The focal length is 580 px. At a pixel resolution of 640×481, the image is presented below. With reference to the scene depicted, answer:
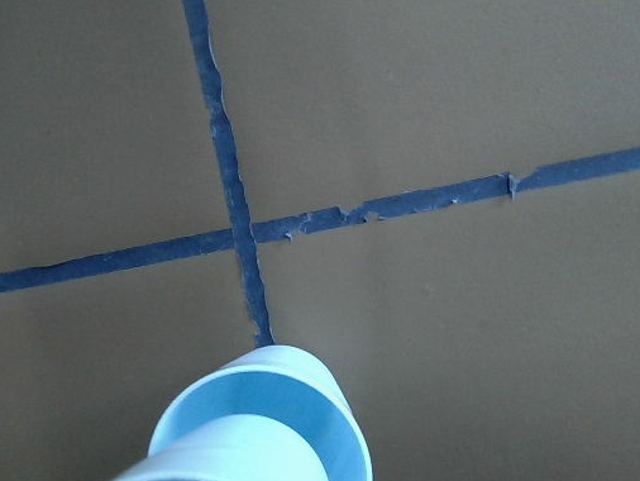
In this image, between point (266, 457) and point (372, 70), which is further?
point (372, 70)

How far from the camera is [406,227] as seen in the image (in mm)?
273

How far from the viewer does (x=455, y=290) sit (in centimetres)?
27.4

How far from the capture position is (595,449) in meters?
0.274

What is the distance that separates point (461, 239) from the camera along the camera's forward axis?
0.273m

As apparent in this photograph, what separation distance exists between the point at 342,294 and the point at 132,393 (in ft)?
0.374

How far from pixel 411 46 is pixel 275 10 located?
6.4 centimetres

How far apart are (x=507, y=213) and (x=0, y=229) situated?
0.242 m

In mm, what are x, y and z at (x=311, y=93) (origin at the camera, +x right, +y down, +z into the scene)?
(-4, -68, 273)

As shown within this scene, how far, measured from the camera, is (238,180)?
0.275 metres

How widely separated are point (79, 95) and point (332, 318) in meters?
0.161

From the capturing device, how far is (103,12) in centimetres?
27.5

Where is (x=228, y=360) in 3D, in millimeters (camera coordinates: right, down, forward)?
(-44, 58, 278)

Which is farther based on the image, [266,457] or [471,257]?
[471,257]

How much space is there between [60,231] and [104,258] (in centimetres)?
2.6

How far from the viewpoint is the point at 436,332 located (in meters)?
0.275

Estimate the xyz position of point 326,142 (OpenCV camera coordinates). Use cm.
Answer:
(0.3, -4.5, 27.3)

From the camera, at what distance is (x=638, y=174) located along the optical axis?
26.9 cm

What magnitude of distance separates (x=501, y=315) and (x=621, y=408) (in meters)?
0.069

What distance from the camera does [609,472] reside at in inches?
10.80

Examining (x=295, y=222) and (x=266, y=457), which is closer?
(x=266, y=457)
